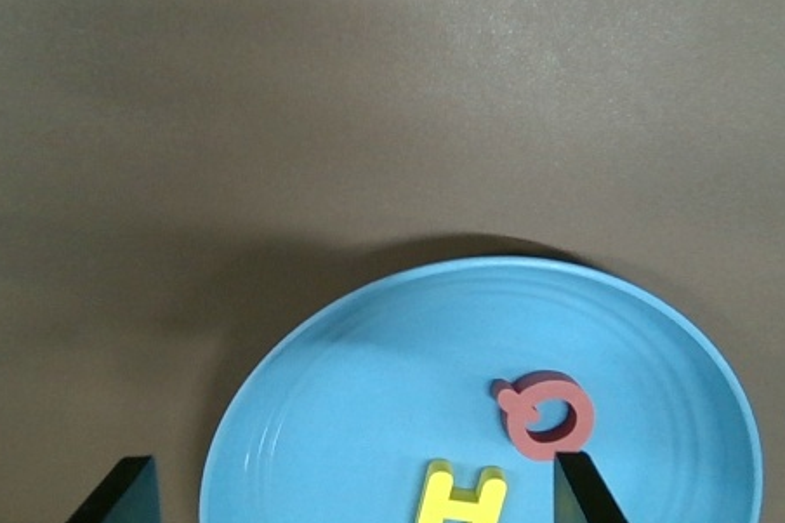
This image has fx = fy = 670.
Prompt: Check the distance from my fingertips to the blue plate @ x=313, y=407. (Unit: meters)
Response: about 0.078 m

